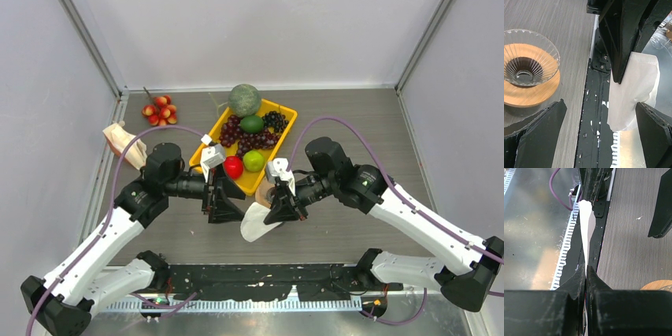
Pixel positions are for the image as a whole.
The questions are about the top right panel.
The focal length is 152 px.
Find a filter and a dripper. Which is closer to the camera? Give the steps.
Filter: pixel (633, 89), depth: about 15.6 cm
Dripper: pixel (523, 55), depth: about 26.0 cm
Depths: 15.6 < 26.0
Answer: filter
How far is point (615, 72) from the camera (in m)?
0.187
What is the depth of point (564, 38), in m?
0.510
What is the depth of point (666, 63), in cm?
74.4
